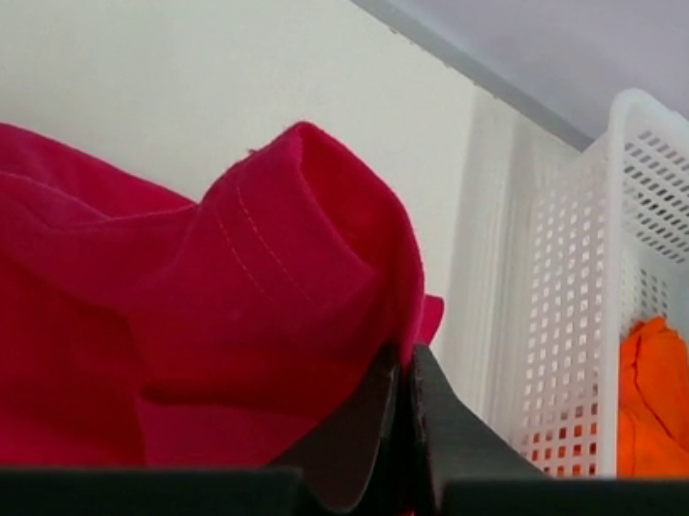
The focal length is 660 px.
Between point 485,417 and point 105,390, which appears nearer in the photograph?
point 105,390

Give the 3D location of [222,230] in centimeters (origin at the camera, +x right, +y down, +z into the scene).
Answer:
(-2.9, -0.7, 16.5)

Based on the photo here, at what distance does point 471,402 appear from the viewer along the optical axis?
408 mm

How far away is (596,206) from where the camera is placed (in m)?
0.379

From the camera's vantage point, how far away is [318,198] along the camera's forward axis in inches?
6.24

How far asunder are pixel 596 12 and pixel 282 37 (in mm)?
218

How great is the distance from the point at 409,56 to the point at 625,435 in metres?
0.292

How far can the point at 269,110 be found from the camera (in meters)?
0.385

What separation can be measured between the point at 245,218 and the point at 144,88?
21.7cm

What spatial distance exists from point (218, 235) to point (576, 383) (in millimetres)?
255

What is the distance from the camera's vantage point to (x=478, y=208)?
454mm

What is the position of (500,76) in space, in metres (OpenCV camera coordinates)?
(0.121, -0.141, 0.507)

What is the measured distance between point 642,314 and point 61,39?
448mm

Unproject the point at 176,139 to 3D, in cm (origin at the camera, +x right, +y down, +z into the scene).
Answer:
(-8.5, -6.1, 35.1)

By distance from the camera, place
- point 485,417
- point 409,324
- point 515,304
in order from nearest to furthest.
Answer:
point 409,324, point 485,417, point 515,304

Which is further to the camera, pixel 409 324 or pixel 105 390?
pixel 105 390

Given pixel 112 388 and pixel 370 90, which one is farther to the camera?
pixel 370 90

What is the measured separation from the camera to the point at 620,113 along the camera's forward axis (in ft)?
1.277

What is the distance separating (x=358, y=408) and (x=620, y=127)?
34.1 cm

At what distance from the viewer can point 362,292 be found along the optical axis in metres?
0.150

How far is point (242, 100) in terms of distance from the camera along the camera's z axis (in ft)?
1.237

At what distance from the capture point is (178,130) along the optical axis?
1.156ft

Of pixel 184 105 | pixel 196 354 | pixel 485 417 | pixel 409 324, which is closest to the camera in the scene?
pixel 409 324
